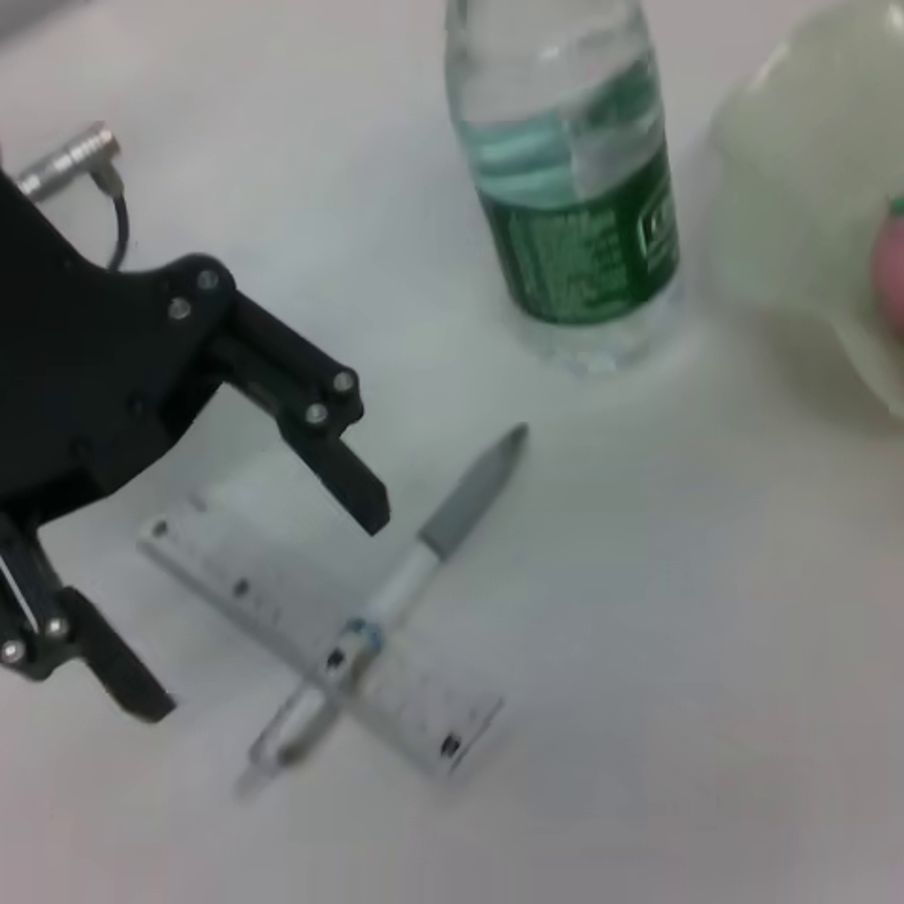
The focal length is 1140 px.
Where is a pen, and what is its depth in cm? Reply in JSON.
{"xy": [307, 714], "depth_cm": 34.0}
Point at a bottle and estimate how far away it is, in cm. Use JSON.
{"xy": [554, 93], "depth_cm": 31.0}
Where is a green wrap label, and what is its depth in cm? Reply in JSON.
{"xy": [588, 262], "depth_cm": 34.8}
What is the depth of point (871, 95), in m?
0.401
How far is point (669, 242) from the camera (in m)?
0.362
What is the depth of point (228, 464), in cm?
41.9
